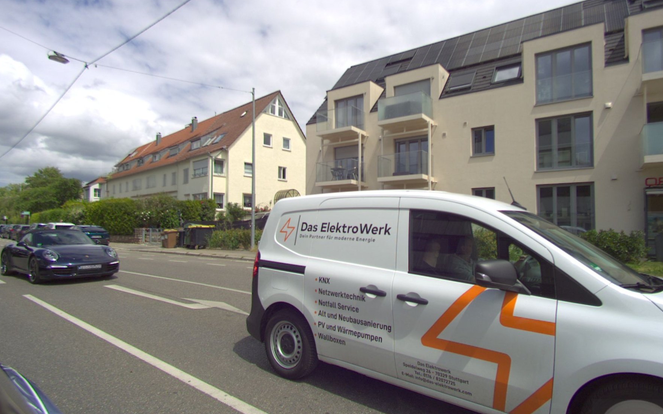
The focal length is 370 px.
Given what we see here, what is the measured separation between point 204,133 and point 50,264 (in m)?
31.9

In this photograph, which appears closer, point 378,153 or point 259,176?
point 378,153

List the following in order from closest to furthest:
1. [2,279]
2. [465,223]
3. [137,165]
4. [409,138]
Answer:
[465,223] < [2,279] < [409,138] < [137,165]

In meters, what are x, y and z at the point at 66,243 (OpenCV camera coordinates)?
(-7.14, 0.95, 10.08)

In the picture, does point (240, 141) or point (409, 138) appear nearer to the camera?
point (409, 138)

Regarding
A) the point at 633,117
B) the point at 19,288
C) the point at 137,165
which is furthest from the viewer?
the point at 137,165

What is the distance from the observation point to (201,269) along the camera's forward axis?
12.4 metres

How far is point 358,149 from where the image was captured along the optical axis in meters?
21.0

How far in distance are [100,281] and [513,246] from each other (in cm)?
996

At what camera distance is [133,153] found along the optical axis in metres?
60.9

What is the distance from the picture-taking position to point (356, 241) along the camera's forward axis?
322 cm

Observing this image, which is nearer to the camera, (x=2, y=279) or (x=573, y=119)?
(x=2, y=279)

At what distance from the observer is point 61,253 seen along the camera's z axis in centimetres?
933

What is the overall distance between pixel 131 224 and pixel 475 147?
23.4 meters

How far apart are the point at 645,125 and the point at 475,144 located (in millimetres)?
6095

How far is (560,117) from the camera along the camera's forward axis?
50.9ft

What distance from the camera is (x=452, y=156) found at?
58.3ft

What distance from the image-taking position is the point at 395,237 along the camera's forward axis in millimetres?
3326

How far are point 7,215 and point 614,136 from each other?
7646 cm

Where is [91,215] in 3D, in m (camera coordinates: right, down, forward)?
(-20.29, 0.67, 31.66)

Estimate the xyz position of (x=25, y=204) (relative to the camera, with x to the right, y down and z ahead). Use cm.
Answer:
(-4207, -38, 5150)

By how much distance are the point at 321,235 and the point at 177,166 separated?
39.7m

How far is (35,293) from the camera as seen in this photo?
25.7 feet
